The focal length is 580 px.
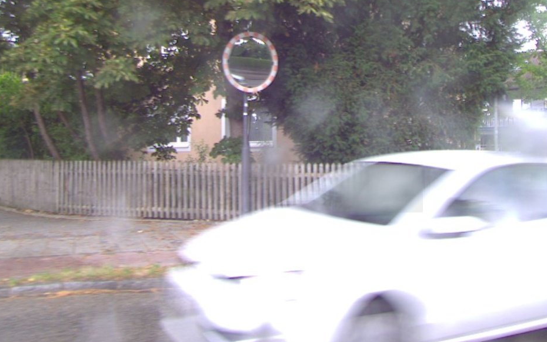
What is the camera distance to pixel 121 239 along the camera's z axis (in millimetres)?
7962

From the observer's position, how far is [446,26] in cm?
1067

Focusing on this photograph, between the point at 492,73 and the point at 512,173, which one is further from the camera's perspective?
the point at 492,73

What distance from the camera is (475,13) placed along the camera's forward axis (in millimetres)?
9520

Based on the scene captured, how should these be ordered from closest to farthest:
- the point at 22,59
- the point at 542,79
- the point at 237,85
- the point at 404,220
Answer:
the point at 404,220 < the point at 22,59 < the point at 237,85 < the point at 542,79

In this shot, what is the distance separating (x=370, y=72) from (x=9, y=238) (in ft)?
20.6

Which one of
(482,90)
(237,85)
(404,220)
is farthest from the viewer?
(482,90)

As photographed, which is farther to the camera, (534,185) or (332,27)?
(332,27)

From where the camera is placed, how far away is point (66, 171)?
10.9m

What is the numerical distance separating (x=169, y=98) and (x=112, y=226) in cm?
323

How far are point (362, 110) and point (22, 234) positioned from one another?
18.9 feet

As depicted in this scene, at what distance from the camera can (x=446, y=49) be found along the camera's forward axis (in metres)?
10.1

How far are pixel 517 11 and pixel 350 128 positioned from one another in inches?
145

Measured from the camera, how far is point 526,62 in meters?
12.5

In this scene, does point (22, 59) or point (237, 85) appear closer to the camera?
point (22, 59)

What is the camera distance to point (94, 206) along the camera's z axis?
1067 centimetres

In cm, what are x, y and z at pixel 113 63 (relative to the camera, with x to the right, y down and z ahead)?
(-234, -151, 842)

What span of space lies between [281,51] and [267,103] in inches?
60.5

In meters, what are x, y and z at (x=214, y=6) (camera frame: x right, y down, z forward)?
(-0.99, -2.66, 9.64)

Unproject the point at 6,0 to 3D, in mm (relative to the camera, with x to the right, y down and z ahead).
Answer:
(-4172, -2562, 8928)

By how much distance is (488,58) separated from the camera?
10372mm

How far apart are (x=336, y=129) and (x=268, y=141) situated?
6.83m

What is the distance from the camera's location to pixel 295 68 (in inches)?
396
